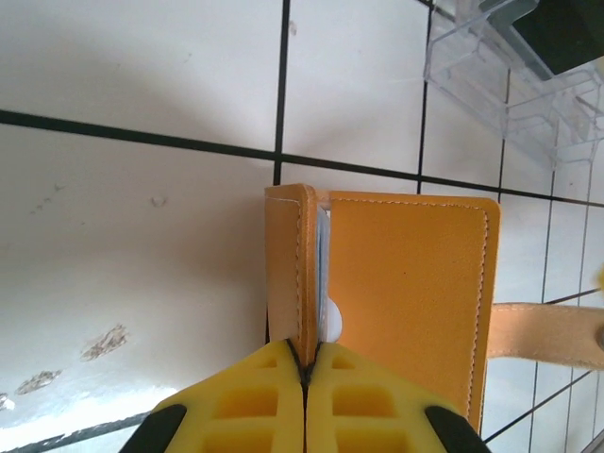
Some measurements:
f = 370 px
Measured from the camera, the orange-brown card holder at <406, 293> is 123 mm away.
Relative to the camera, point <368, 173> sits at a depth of 194 mm.
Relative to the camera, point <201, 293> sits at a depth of 144 mm.
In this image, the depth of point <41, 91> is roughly 109 mm.
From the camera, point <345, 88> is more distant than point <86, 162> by 62 mm.
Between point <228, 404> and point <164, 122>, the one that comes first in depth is point <228, 404>.
